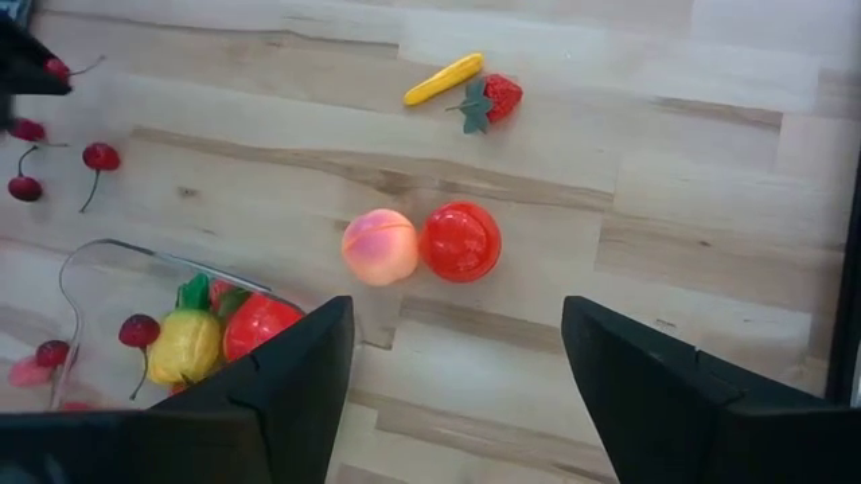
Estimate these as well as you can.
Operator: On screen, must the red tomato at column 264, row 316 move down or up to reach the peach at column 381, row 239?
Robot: up
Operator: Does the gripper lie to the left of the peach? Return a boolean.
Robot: false
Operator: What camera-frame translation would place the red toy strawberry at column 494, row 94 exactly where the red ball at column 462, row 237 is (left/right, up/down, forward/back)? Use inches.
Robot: 0.9 to the left, 3.8 down, 0.6 back
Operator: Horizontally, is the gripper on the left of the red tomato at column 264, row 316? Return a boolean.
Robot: false
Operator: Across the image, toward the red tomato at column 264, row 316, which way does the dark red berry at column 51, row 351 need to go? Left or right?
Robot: right
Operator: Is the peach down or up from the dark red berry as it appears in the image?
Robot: up
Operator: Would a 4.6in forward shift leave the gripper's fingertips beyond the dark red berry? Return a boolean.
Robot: false
